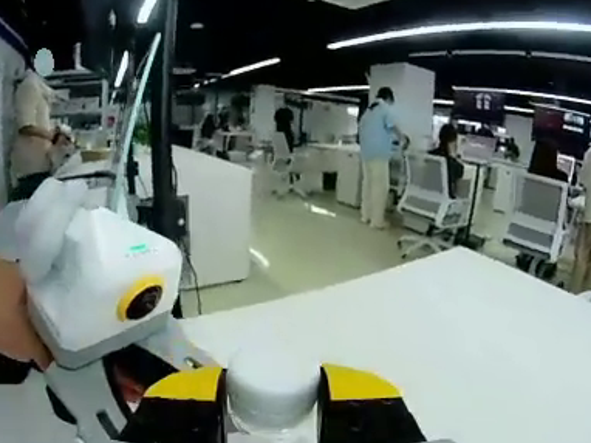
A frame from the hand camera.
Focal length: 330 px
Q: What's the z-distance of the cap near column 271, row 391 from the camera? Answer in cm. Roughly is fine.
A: The camera is 9 cm from the cap near column 271, row 391.
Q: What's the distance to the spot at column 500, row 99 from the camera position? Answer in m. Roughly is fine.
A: Maybe 2.54 m.
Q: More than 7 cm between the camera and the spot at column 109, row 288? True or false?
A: true
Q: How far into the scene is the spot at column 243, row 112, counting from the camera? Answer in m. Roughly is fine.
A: The depth is 5.10 m.
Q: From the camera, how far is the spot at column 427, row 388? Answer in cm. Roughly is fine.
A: The depth is 34 cm.
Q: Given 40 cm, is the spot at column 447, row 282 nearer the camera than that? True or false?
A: false
